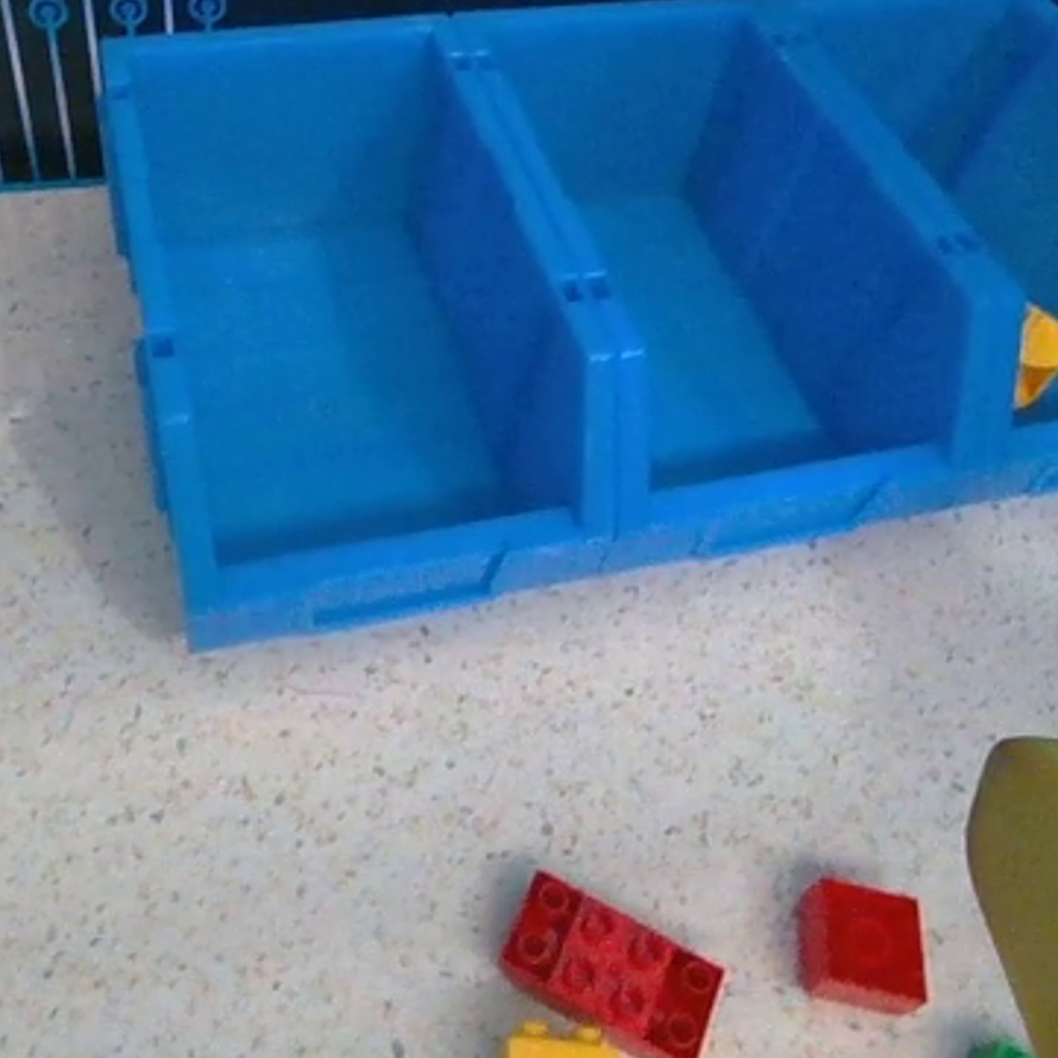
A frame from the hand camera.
In reality, the red lego at (575, 953) is 3 cm wide.
The actual length of the red lego at (575, 953) is close to 6 cm.
